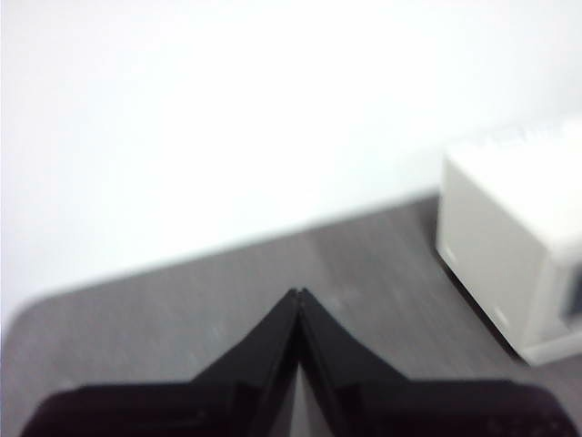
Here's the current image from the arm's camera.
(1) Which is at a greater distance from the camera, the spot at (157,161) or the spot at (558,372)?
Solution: The spot at (157,161)
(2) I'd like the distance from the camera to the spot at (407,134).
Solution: 74.5 cm
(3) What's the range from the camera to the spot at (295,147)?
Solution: 70.4 cm
